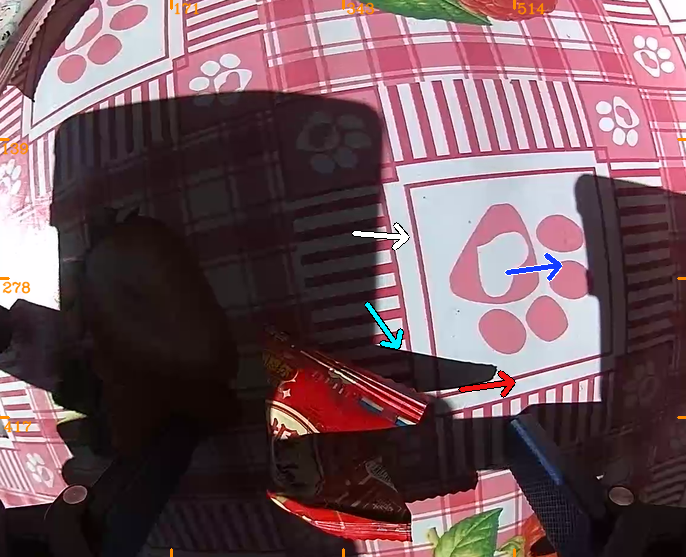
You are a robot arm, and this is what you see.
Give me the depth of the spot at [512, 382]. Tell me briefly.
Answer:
101 mm, roughly.
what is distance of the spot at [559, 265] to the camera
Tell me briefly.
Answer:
Approximately 97 mm.
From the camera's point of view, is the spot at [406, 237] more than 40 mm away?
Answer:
Yes.
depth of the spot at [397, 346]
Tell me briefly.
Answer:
About 101 mm from the camera.
